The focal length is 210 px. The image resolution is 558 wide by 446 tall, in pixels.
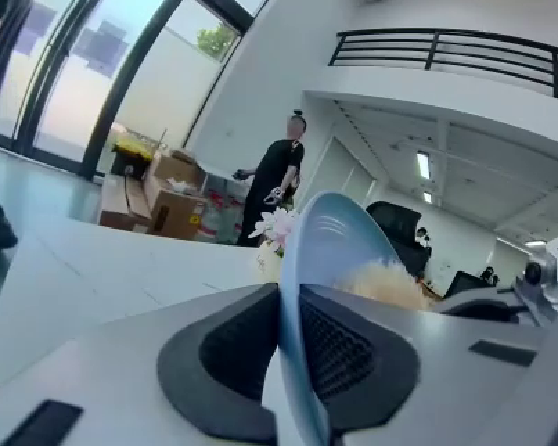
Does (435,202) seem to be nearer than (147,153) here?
No

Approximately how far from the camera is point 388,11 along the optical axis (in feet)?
6.950

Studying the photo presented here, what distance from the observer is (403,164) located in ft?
14.168

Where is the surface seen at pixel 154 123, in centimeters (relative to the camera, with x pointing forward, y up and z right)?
(204.5, 110.4, -147.2)

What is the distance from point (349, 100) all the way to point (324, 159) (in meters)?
1.451

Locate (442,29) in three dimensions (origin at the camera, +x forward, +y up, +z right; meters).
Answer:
(1.541, 2.361, 2.150)

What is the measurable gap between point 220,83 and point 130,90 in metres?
1.048

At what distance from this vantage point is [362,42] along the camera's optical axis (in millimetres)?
2336

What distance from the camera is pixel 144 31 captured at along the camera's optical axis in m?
1.402

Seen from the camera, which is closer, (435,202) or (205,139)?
(205,139)

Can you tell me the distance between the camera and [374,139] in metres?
3.960

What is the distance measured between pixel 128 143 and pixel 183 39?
54.43 inches

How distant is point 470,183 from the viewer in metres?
3.295

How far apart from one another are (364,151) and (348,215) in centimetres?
507.3

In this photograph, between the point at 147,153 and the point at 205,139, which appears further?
the point at 205,139

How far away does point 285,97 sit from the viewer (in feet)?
8.658

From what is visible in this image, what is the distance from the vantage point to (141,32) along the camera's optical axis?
139.7cm

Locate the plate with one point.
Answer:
(315, 272)
